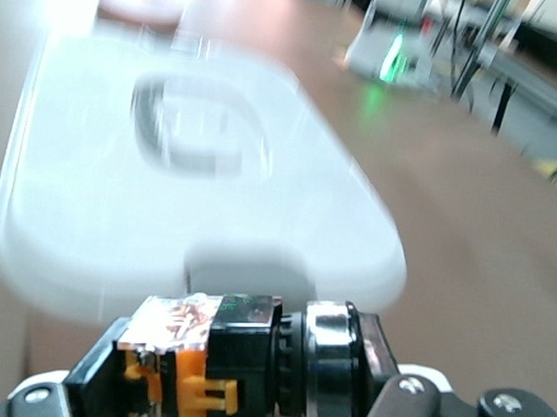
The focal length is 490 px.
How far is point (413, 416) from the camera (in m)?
0.100
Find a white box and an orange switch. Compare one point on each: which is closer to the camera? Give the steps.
White box: pixel (183, 181), depth ≈ 30.3 cm
Orange switch: pixel (205, 365), depth ≈ 12.9 cm
Compare the depths: 12.9 < 30.3
Answer: orange switch
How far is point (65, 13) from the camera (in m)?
0.923
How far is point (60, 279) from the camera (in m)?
0.217
